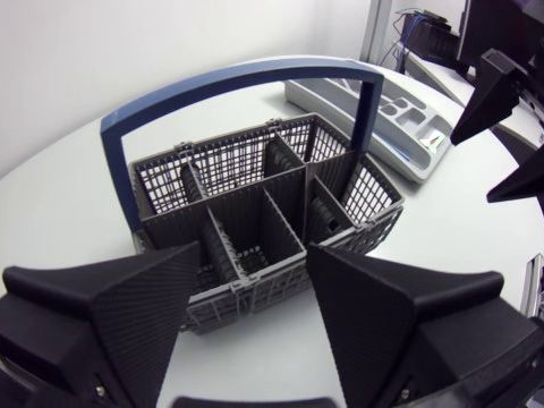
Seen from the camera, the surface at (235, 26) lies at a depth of 59 cm.
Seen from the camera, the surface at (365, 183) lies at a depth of 26 cm.
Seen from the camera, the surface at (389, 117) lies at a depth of 44 cm.
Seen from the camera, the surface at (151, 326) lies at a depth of 6 cm.
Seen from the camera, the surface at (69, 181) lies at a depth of 34 cm.
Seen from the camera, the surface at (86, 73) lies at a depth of 39 cm.
